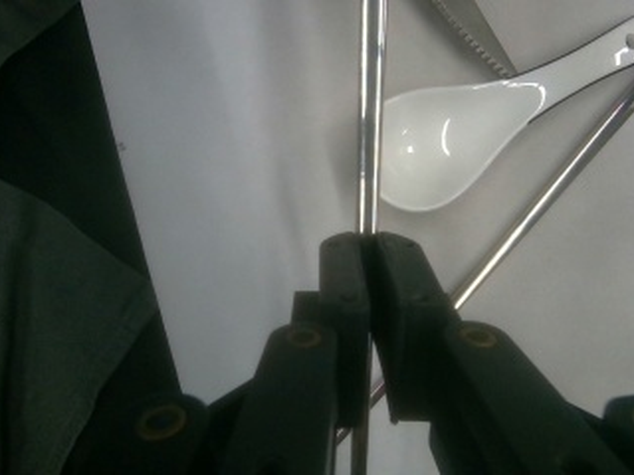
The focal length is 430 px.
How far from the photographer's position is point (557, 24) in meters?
0.167

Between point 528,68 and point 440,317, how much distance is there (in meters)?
0.144

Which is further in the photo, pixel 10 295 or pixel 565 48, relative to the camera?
pixel 10 295

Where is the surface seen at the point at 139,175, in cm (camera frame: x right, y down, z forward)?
(-6.8, -2.4, 16.6)

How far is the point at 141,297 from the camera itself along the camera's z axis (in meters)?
0.216

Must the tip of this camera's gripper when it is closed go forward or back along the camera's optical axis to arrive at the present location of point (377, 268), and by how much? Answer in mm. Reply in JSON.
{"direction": "back", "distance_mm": 27}

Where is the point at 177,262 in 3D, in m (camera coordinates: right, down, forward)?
(-0.054, 0.010, 0.167)

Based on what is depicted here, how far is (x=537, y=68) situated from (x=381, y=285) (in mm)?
137

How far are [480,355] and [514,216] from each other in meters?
0.126

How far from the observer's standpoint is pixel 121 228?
217 mm

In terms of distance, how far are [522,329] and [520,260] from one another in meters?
0.028

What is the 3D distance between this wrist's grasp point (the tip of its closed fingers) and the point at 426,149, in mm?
73

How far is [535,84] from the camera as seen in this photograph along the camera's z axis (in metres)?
0.166

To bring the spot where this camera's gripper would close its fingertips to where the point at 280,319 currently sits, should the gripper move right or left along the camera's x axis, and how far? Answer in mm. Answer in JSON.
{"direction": "left", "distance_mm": 26}

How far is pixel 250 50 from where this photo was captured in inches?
6.51

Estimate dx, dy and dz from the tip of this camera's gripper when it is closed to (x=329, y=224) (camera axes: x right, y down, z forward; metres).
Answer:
(-0.007, -0.012, 0.056)

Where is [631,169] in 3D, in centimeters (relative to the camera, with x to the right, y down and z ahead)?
(12.7, -2.8, 17.0)

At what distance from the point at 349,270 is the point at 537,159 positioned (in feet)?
0.418

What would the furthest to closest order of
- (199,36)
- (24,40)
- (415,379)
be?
(24,40), (199,36), (415,379)

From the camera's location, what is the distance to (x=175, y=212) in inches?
6.57

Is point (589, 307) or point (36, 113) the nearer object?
point (589, 307)

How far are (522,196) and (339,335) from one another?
0.432 feet

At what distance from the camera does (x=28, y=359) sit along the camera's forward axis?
21.9cm

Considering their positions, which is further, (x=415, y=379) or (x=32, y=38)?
(x=32, y=38)

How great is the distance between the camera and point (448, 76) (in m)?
0.167

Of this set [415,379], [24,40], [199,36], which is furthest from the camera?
[24,40]

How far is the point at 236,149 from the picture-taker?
0.166 metres
